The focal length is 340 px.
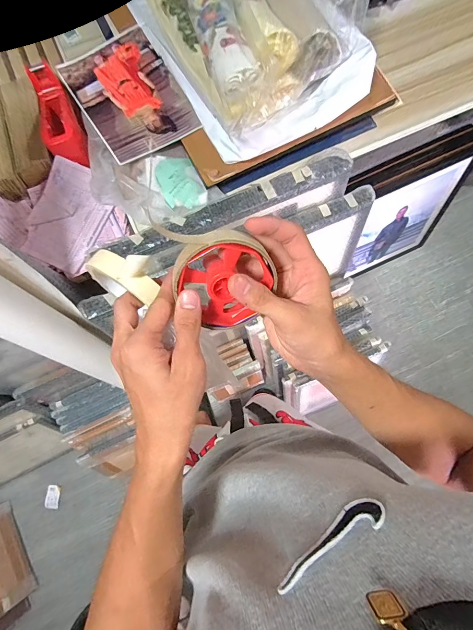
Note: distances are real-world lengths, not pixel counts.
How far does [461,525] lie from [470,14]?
1.190 meters

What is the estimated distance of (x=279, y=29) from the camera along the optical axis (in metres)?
0.505

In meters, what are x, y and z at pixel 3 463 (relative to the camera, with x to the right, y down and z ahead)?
(-0.865, 0.555, 1.248)

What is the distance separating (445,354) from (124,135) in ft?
4.697

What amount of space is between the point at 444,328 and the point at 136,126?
1.398 m

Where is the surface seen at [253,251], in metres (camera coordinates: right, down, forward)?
(0.013, -0.047, 0.247)

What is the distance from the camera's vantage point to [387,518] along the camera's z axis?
0.663ft

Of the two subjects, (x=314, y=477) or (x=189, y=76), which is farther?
(x=189, y=76)

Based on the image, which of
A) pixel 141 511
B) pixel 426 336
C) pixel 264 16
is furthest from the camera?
pixel 426 336

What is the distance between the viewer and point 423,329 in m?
1.431

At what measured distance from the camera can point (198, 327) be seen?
0.836 feet

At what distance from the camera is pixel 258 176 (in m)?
0.676

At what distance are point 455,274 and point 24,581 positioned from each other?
6.935 feet

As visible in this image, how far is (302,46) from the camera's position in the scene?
53.0 centimetres

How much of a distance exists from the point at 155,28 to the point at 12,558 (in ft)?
5.646

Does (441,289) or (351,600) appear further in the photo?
(441,289)

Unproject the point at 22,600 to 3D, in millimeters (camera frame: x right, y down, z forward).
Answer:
(-773, 1032, 1214)

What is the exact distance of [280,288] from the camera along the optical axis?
0.290 meters

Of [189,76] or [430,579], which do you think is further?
[189,76]

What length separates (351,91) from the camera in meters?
0.604

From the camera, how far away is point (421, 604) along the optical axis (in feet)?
0.491

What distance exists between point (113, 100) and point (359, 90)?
0.480 metres

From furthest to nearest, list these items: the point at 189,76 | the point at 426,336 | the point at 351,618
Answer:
the point at 426,336 → the point at 189,76 → the point at 351,618
